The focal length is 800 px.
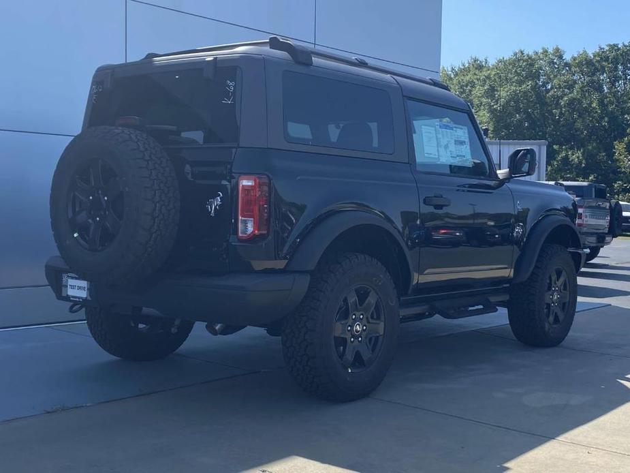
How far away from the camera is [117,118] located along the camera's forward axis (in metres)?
5.36

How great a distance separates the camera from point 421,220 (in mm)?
5594

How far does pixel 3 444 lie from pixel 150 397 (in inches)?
45.7

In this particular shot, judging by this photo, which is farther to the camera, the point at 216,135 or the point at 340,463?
the point at 216,135

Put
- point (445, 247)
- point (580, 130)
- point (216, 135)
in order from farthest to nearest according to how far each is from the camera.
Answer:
point (580, 130) > point (445, 247) > point (216, 135)

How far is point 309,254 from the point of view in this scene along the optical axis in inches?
184

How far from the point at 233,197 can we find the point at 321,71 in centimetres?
121

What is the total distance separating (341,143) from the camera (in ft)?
17.2

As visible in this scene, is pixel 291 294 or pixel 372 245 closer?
pixel 291 294

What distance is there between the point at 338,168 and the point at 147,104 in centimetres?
136

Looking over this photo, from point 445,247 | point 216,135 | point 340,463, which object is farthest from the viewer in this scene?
point 445,247

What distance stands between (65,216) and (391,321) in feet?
7.09

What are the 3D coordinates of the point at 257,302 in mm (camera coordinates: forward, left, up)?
(4441, 317, -364)

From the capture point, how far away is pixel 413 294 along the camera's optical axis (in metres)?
5.77

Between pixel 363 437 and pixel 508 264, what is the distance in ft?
8.81

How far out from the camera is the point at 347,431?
14.9 feet

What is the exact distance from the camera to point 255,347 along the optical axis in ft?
22.9

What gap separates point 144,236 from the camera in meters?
4.38

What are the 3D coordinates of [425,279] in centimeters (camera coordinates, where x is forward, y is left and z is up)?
(573, -79, -31)

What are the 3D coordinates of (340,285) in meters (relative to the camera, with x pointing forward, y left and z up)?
(4.88, -0.15, -0.30)

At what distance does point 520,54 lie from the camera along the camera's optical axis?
203 feet

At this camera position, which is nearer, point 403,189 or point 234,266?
point 234,266

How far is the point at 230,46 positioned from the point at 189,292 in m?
1.72
